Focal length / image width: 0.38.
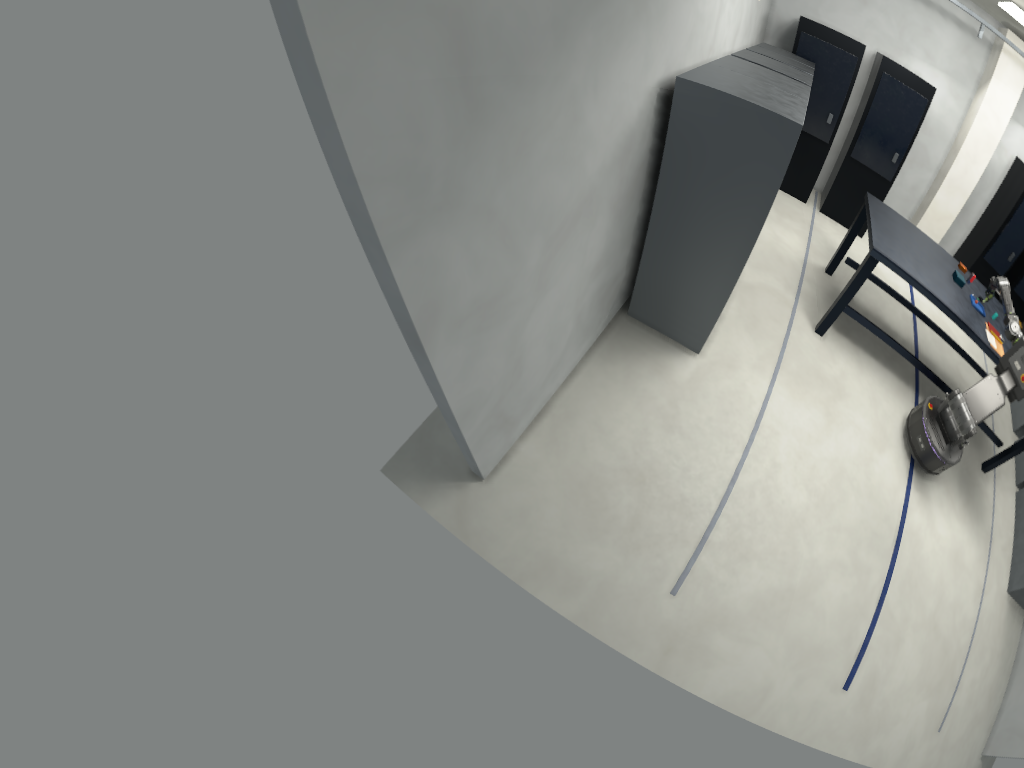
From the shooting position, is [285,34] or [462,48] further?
[462,48]

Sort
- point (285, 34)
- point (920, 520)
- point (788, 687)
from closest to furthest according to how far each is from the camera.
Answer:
point (285, 34) < point (788, 687) < point (920, 520)

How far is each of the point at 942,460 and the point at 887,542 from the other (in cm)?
68.1

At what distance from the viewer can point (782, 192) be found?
3.04 metres

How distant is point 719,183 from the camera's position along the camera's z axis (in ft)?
4.27

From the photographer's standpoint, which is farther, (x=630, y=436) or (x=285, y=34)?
(x=630, y=436)

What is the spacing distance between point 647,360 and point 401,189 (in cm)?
182.8

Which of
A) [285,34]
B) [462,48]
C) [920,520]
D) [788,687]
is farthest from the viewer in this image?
[920,520]

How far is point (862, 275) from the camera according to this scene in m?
1.63

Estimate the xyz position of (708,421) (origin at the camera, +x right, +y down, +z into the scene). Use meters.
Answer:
(1.055, 0.201, 1.926)

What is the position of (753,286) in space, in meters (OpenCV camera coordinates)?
(1.727, -0.697, 2.391)

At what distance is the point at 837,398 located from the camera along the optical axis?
1.91 meters

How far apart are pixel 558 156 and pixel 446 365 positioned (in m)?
0.64

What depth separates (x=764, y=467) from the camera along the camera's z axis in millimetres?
1765

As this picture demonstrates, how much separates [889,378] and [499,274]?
2.96 m

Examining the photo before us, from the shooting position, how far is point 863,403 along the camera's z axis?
1871 mm

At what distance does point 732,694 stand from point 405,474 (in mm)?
1968

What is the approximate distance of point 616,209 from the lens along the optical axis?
1438mm

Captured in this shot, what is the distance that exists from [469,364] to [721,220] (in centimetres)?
124.6

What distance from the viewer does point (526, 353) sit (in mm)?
1456

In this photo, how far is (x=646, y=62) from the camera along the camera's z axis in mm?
961

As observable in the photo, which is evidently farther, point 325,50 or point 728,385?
point 728,385

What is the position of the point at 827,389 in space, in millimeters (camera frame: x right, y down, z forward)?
(2014, 35, 1949)
